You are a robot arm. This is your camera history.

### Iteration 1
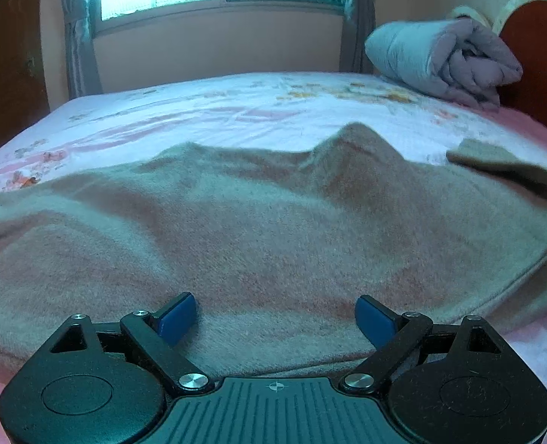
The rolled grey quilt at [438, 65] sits 27.1 inches from the camera.

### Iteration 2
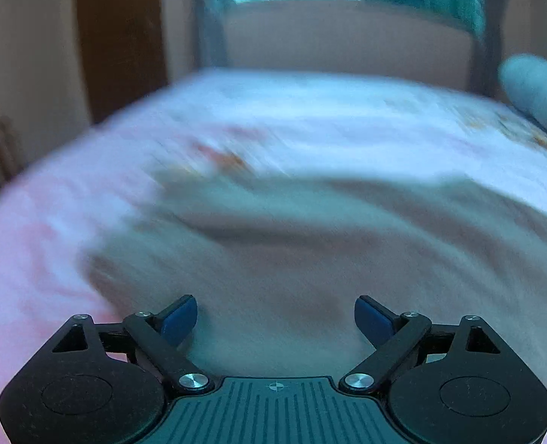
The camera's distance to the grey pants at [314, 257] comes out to 7.7 inches.
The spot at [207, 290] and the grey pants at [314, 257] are 3.0 inches apart.
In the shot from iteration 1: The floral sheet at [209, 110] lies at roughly 19.3 inches from the camera.
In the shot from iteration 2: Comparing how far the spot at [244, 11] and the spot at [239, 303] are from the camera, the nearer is the spot at [239, 303].
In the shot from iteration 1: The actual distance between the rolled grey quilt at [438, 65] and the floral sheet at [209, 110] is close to 28.9 inches.
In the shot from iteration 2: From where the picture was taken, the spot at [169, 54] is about 58.4 inches away.
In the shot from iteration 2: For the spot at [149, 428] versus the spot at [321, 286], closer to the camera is the spot at [149, 428].
